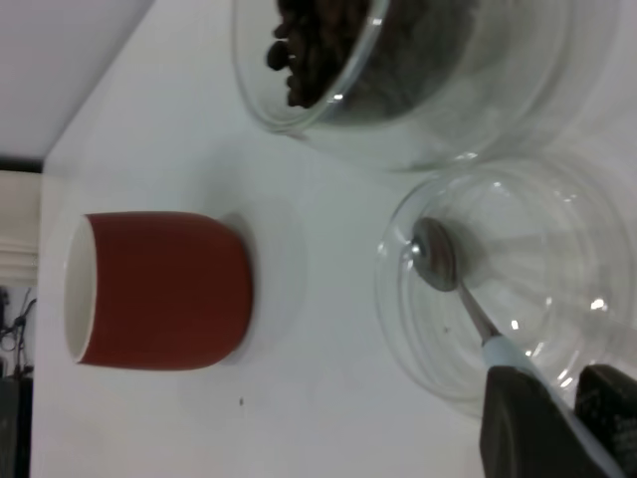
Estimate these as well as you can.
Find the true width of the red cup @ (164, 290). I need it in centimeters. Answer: The real width of the red cup @ (164, 290) is roughly 11.4 cm.
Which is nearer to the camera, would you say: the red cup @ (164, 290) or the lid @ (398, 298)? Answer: Of the red cup @ (164, 290) and the lid @ (398, 298), the camera is closer to the lid.
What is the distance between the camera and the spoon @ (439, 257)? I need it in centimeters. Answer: The distance between the lens and the spoon @ (439, 257) is 21.5 cm.
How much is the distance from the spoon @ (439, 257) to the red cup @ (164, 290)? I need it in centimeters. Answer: The direct distance between the spoon @ (439, 257) and the red cup @ (164, 290) works out to 15.8 cm.
